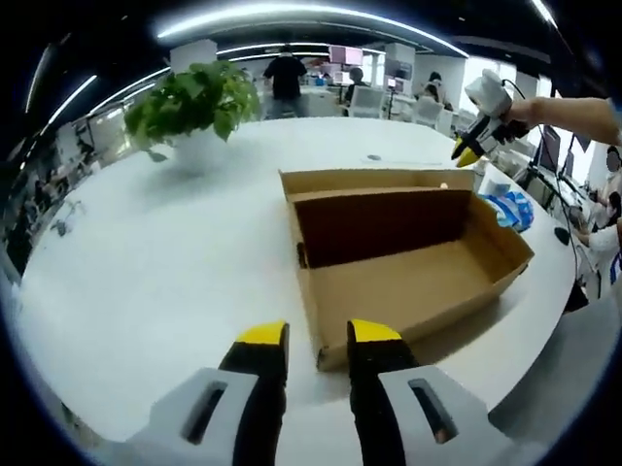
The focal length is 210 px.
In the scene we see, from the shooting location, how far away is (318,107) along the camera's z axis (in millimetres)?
2637

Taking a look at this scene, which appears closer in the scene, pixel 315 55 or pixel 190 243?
pixel 190 243

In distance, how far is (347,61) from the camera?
8.014ft

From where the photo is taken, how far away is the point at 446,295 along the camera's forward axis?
0.727ft

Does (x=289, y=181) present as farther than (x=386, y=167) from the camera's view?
No

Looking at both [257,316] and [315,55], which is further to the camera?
[315,55]

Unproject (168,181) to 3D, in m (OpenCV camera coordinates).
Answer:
(-0.421, -0.141, 0.452)

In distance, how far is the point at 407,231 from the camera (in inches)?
10.81

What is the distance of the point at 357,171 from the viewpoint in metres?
0.375

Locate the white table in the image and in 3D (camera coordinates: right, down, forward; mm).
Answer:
[147,262], at (-281, 52, 247)

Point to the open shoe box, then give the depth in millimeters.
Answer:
(408, 252), 279 millimeters

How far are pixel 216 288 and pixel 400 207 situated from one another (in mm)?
257

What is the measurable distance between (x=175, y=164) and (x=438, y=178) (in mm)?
752

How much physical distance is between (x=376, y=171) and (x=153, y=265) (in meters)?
0.438

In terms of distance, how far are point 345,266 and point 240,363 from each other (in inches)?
8.14

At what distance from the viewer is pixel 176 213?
13.45 inches

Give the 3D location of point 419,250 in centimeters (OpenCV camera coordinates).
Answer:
(15.1, 3.0, 28.2)

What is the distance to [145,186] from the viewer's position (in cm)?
43.8

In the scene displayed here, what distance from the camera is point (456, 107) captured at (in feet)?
12.091
